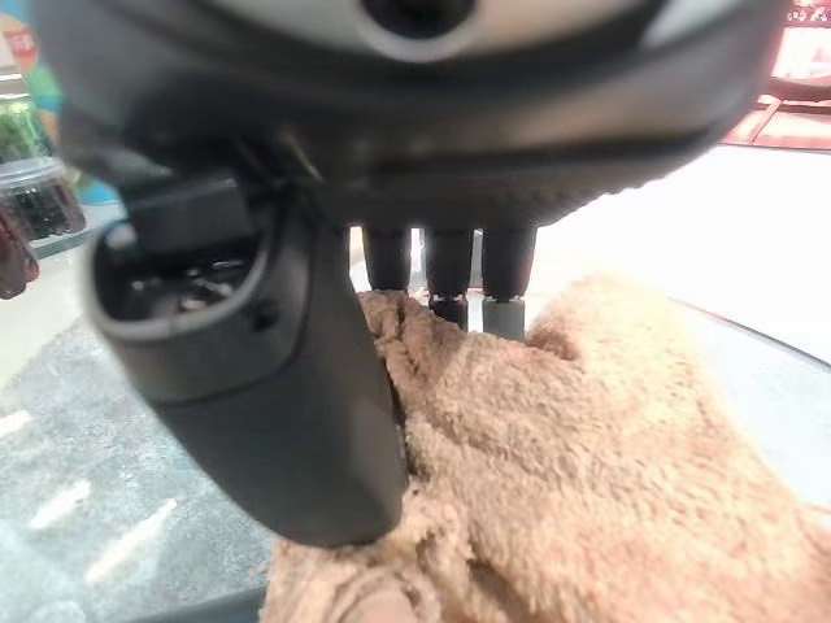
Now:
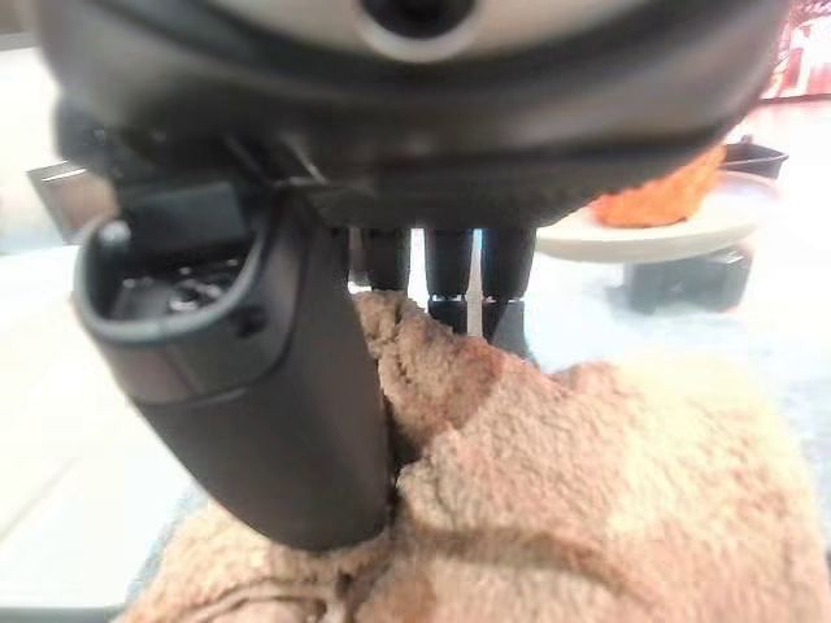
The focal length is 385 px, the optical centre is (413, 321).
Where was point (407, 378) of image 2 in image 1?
moved
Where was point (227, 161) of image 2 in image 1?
on the gripper
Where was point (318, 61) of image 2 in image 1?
on the gripper
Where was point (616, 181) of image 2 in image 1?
on the gripper
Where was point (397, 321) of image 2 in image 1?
moved
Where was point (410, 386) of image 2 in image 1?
moved
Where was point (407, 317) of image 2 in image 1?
moved
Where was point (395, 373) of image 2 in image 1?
moved
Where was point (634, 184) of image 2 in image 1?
on the gripper
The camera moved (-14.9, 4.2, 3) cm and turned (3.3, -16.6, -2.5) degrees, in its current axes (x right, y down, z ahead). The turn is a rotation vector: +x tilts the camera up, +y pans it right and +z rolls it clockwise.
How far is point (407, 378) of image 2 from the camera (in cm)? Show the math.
Match in image 1: it moved, so can't triangulate
Estimated depth ≈ 8.7 cm
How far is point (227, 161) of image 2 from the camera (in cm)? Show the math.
Match in image 1: it moves with the camera, so can't triangulate
Estimated depth ≈ 5.1 cm
